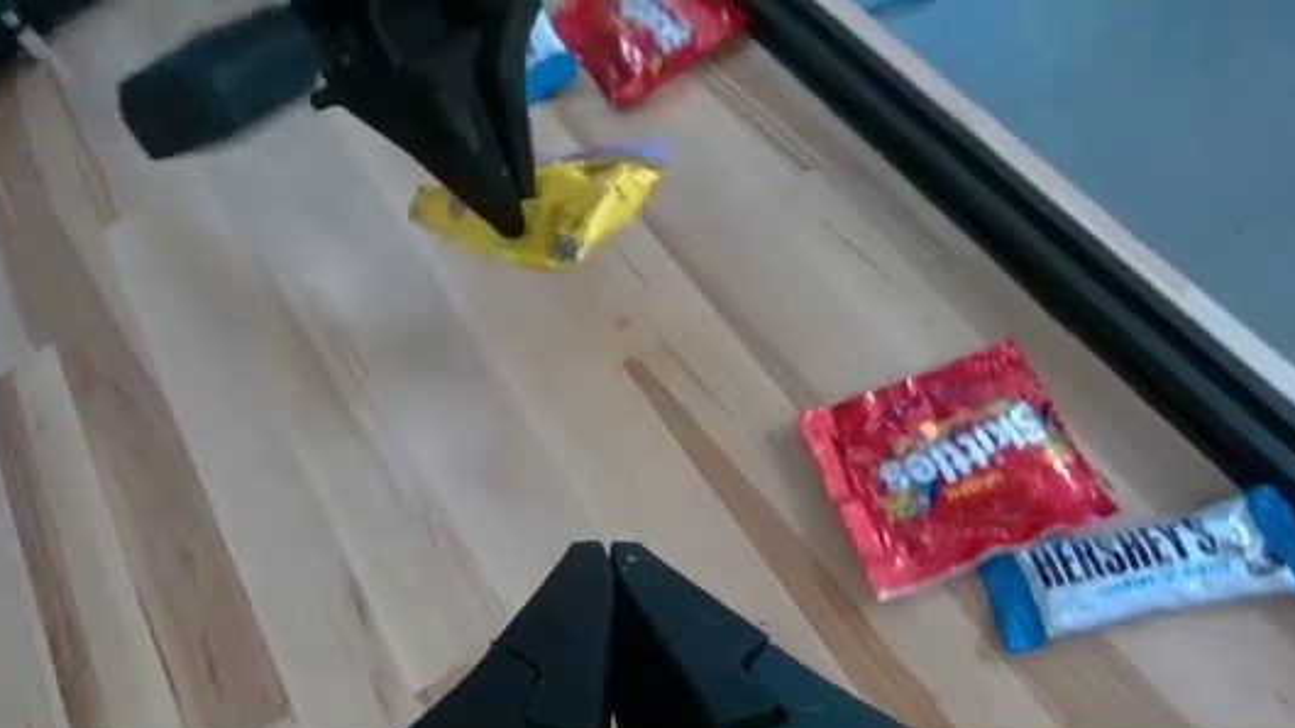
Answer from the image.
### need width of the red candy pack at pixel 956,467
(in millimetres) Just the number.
81

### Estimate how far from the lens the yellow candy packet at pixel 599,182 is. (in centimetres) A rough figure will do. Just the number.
27

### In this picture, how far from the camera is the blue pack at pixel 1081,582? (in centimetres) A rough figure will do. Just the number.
25

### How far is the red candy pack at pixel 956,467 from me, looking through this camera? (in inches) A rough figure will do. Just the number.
11

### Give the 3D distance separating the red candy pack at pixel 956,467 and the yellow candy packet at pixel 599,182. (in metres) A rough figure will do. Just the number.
0.16

